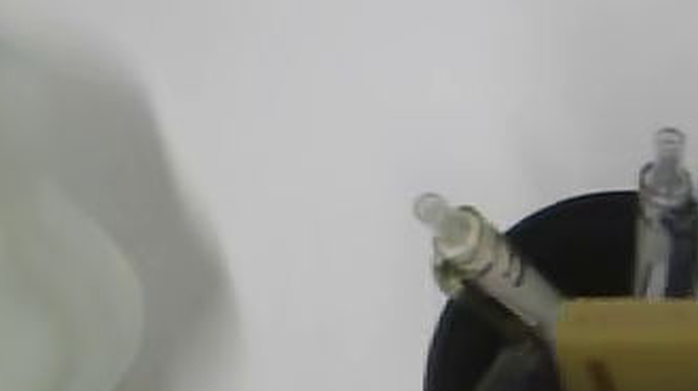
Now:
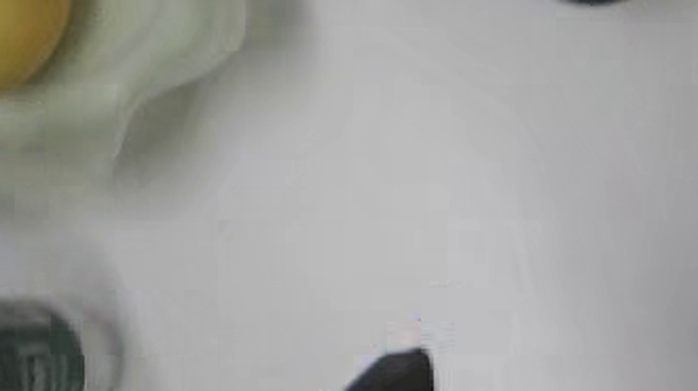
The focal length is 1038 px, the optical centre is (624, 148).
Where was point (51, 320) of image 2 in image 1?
out of view
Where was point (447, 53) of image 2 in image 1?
out of view
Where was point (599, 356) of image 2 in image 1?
out of view
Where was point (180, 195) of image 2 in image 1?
out of view
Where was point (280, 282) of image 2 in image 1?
out of view
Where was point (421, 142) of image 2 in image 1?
out of view
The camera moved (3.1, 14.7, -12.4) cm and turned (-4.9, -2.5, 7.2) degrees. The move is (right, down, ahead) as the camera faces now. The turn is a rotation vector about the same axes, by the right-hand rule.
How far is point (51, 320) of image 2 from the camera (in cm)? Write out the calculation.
In image 1: out of view, so can't triangulate
Depth by eye ~ 38.0 cm
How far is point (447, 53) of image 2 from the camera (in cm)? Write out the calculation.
In image 1: out of view, so can't triangulate
Depth by eye ~ 42.8 cm
